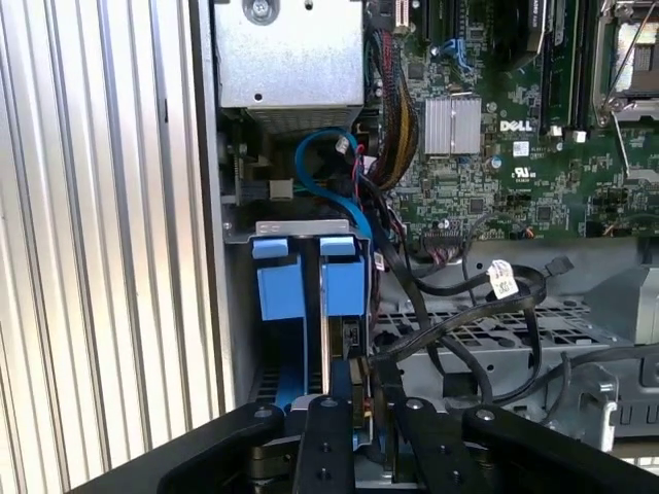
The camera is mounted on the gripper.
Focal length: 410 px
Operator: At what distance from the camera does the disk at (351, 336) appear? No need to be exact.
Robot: Maybe 21 cm.
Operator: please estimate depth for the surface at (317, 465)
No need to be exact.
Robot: 8 cm from the camera.
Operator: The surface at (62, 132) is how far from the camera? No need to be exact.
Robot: That's 33 cm.
